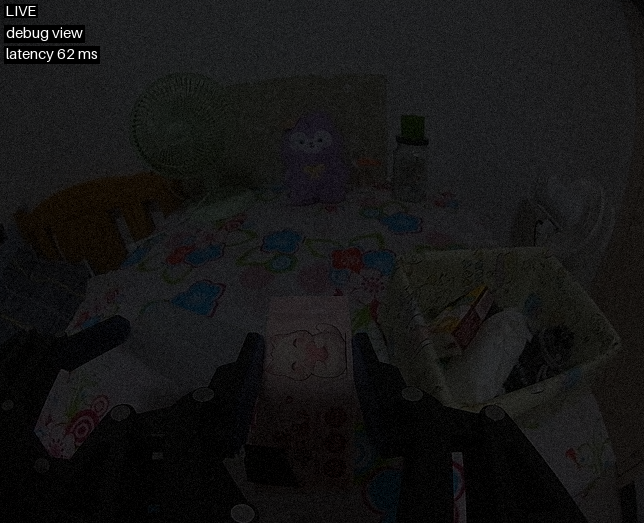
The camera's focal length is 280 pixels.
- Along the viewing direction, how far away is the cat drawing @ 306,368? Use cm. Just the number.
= 11.2
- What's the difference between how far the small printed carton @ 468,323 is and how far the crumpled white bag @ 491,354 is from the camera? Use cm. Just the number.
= 3.5
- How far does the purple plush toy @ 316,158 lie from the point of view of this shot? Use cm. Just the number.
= 56.1
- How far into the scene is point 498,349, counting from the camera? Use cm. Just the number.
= 16.4
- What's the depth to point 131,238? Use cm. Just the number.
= 78.5
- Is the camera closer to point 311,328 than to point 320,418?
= No.
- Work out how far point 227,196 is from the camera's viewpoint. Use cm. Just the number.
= 62.4
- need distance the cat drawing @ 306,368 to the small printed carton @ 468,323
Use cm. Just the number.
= 15.0
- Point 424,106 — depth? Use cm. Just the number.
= 58.8
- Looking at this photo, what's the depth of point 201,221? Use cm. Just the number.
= 56.9
